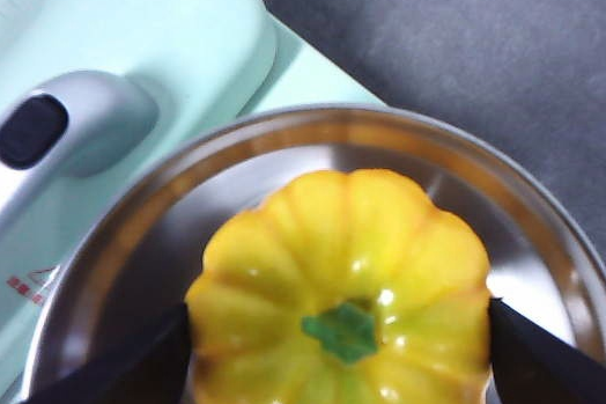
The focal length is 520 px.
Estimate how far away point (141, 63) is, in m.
0.19
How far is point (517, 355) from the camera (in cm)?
10.1
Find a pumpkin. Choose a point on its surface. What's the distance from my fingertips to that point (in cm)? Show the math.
Where the fingertips would meet: pixel (341, 319), depth ≈ 12.3 cm
Pumpkin: pixel (346, 317), depth ≈ 10.3 cm
Forward = object depth - fingertip depth = 10.3 - 12.3 = -2.0 cm
Right of the fingertips ≈ 0.1 cm
Down from the fingertips ≈ -0.5 cm
Straight-line distance = sqrt(forward^2 + right^2 + down^2) = sqrt((-2.0)^2 + 0.1^2 + (-0.5)^2) = 2.1 cm
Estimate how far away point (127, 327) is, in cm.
15.8
